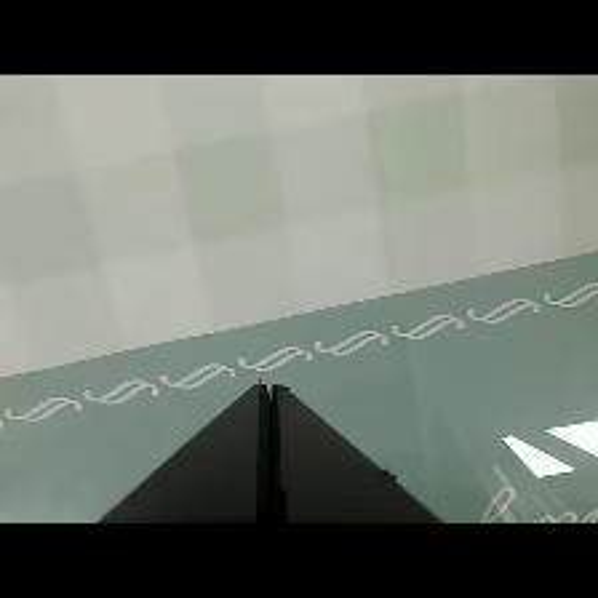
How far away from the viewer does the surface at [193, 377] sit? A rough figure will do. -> The z-distance from the camera to the surface at [193, 377] is 29 centimetres.
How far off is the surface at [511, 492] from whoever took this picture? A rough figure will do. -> The surface at [511, 492] sits 32 centimetres from the camera.
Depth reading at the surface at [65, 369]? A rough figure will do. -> From the viewpoint of this photo, the surface at [65, 369] is 28 centimetres away.
